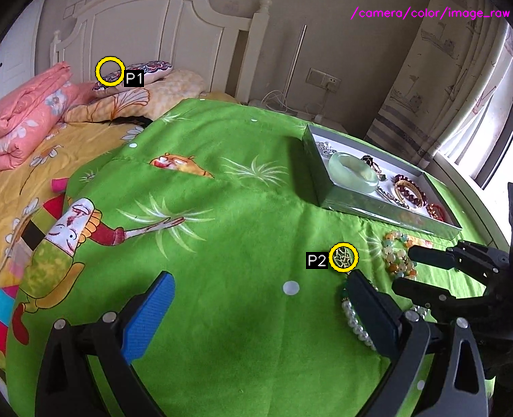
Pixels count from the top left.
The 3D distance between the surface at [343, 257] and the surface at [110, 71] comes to 142.3 centimetres.
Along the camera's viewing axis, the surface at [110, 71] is 80.4 centimetres out.
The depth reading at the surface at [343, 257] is 16.4 centimetres.
